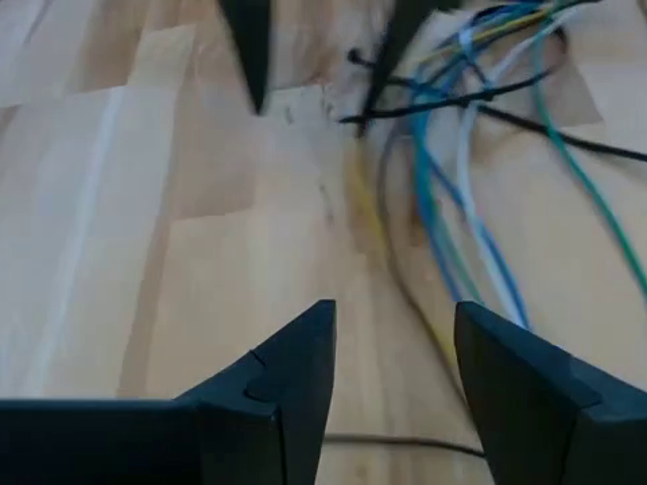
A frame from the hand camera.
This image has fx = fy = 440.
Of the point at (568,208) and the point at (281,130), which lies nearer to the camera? the point at (568,208)
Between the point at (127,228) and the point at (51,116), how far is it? 113 mm
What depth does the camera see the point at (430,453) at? 149 mm
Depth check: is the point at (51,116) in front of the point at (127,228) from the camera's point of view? no
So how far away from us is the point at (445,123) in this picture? 221 mm
